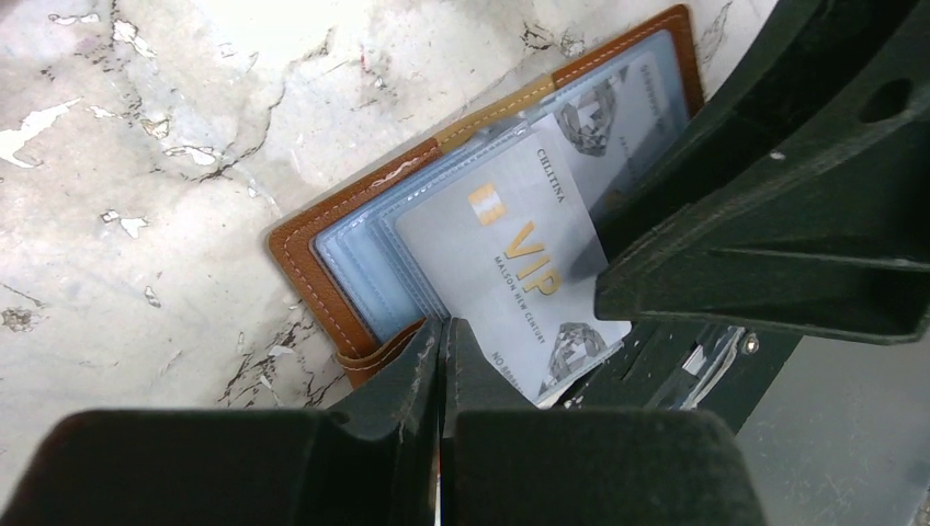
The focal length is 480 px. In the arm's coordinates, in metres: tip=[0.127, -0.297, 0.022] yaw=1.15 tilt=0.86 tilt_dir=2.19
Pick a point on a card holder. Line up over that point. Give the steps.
Card holder: at (305, 252)
Going straight down, the gripper lands at: (428, 319)
Offset right in the picture ~ -0.039 m
Offset up in the picture ~ 0.026 m
Picture right, in the arm's axes = (cos(yaw), sin(yaw)) = (cos(1.15), sin(1.15)) = (0.408, 0.913)
Picture up, in the arm's axes = (-sin(yaw), cos(yaw)) = (-0.913, 0.408)
Move = offset right * picture right + offset up * picture up = -0.039 * (0.408, 0.913) + 0.026 * (-0.913, 0.408) = (-0.040, -0.025) m
Target = tip + move = (0.127, -0.297) + (-0.040, -0.025) = (0.087, -0.322) m
Distance to move = sqrt((-0.040)**2 + (-0.025)**2) = 0.047 m
Lined up already (within 0.02 m)? 0.047 >= 0.02, so no
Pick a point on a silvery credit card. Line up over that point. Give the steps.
Silvery credit card: at (498, 235)
Going straight down, the gripper lands at: (428, 319)
Offset right in the picture ~ 0.016 m
Offset up in the picture ~ 0.029 m
Picture right, in the arm's axes = (cos(yaw), sin(yaw)) = (cos(1.15), sin(1.15)) = (0.408, 0.913)
Picture up, in the arm's axes = (-sin(yaw), cos(yaw)) = (-0.913, 0.408)
Move = offset right * picture right + offset up * picture up = 0.016 * (0.408, 0.913) + 0.029 * (-0.913, 0.408) = (-0.020, 0.026) m
Target = tip + move = (0.127, -0.297) + (-0.020, 0.026) = (0.107, -0.271) m
Distance to move = sqrt((-0.020)**2 + 0.026**2) = 0.033 m
Lined up already (within 0.02 m)? 0.033 >= 0.02, so no
